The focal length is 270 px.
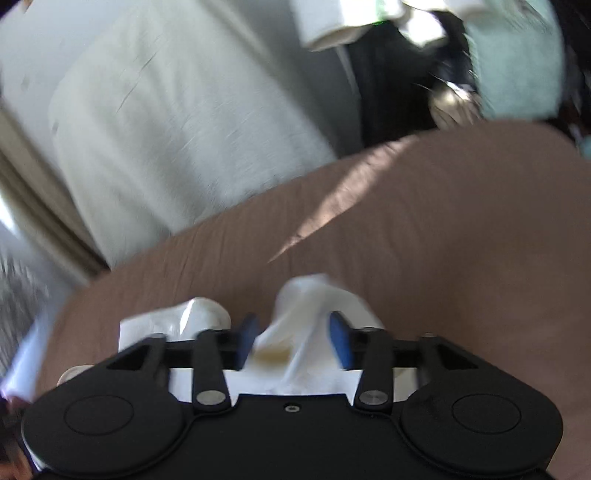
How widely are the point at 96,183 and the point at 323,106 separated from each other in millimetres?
710

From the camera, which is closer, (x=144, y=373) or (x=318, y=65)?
(x=144, y=373)

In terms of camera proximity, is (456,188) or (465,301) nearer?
(465,301)

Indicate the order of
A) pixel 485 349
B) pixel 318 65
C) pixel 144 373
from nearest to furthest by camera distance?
pixel 144 373 < pixel 485 349 < pixel 318 65

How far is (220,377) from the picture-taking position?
67 millimetres

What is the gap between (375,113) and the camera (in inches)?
24.43

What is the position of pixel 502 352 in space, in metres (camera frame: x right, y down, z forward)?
(0.176, 0.080, 0.176)

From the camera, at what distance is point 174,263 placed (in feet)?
1.474

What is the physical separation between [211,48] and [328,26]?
10.78 inches

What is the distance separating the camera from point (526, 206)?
241 millimetres

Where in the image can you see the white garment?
(302, 313)

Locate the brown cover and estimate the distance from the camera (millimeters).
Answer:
(443, 240), 269 millimeters

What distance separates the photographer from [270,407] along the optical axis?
0.057 meters

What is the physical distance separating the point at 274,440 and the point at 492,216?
32.4 cm

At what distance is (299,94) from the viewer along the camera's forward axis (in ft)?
2.011

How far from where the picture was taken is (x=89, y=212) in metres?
0.751

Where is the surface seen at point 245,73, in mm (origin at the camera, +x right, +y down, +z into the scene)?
(-112, -421, 523)

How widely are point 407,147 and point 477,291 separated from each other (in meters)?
0.263

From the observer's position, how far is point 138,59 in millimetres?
472
